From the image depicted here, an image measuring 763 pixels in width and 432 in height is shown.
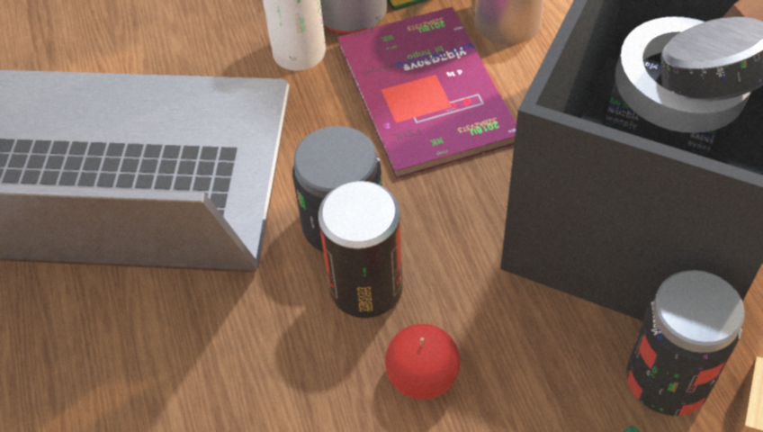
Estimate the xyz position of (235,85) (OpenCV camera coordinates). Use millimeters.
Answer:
(-152, -136, 1037)

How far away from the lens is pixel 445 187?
0.965 metres

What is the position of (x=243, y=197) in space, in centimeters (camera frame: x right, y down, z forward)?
(-13.2, -1.8, 95.2)

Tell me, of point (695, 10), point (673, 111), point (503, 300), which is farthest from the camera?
point (695, 10)

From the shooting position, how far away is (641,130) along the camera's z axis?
0.948m

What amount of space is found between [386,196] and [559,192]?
13.8 cm

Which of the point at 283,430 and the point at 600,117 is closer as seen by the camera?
the point at 283,430

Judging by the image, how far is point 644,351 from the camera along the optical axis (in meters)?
0.775

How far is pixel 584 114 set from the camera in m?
1.007

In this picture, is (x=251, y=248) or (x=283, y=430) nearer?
(x=283, y=430)

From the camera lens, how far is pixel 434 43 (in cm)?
105.7

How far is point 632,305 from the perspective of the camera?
33.91 inches

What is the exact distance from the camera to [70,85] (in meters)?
1.045

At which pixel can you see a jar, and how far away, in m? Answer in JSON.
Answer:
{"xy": [685, 342], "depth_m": 0.725}

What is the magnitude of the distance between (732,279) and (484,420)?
0.229 m

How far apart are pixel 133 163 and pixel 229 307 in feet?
0.627

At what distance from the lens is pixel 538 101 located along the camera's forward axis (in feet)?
2.424

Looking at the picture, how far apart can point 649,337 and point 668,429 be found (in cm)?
10.4

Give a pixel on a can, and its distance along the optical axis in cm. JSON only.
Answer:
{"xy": [715, 59], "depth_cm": 75.9}
